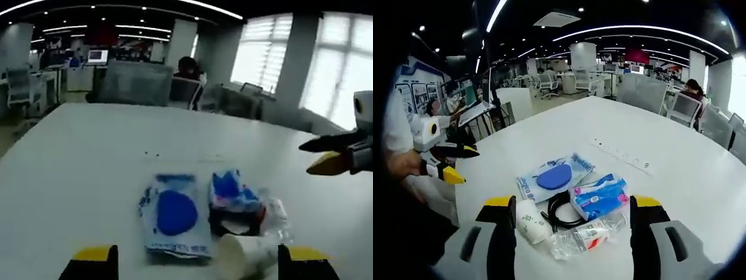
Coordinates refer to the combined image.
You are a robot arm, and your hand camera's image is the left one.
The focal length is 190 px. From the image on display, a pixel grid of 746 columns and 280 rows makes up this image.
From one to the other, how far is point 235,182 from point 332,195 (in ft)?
1.365

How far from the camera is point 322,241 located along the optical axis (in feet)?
0.917

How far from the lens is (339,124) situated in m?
1.852

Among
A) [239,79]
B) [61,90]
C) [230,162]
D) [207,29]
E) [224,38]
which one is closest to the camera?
[230,162]

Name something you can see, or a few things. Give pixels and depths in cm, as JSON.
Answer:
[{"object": "pouch", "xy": [173, 216], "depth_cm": 31.1}]

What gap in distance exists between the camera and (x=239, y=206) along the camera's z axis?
1.085 feet

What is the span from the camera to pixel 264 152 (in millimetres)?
698

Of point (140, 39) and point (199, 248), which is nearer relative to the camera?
point (199, 248)

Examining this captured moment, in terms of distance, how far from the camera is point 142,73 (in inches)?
44.91

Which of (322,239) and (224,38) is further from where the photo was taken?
(224,38)

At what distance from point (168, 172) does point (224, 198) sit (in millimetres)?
169

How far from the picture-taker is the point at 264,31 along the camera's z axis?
3.470 m

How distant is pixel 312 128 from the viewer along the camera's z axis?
2.289 metres

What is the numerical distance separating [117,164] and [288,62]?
3433 mm

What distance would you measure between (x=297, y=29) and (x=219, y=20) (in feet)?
10.763

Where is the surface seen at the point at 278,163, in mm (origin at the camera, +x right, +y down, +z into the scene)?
(343, 83, 629)

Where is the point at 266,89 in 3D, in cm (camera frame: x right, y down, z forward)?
(158.7, -106.6, 342.7)

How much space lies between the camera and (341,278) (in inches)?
7.11
